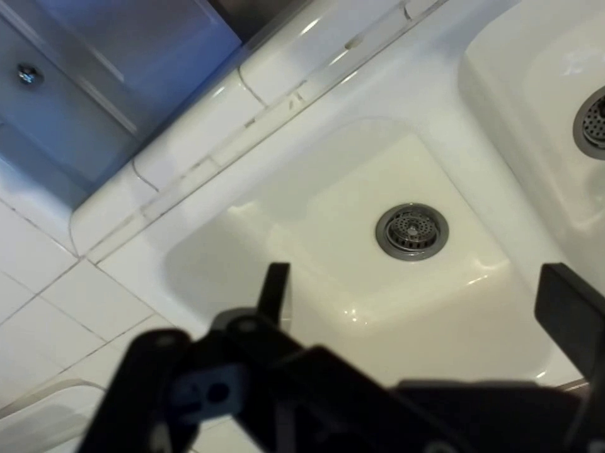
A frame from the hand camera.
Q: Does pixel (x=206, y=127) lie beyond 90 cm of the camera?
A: nope
